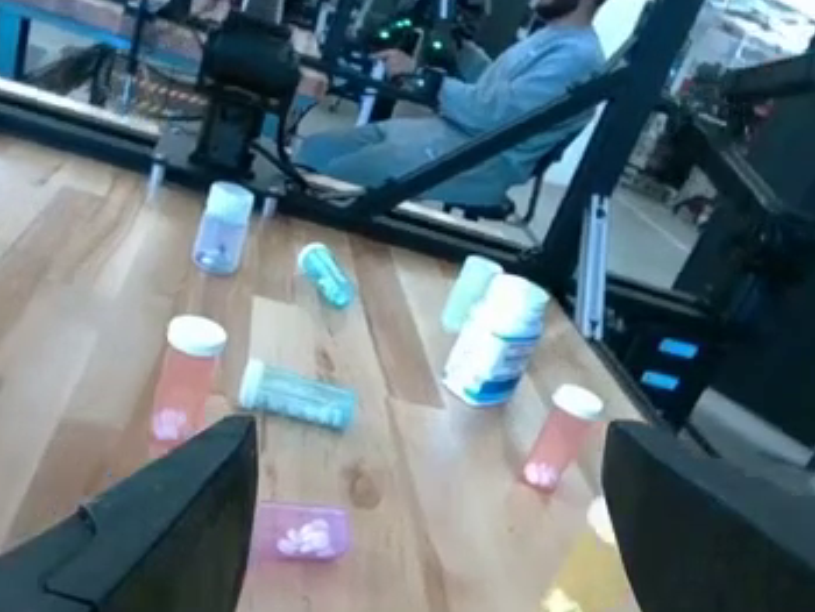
**Should I advise someone starting from the white bottle seen at (499, 338) to search to the right in the image for the white cap seen at (194, 333)?**
No.

**Dragging a cursor across the photo from the left edge to the right edge, which would it pass first, the white bottle seen at (499, 338) or the white cap seen at (194, 333)?**
The white cap.

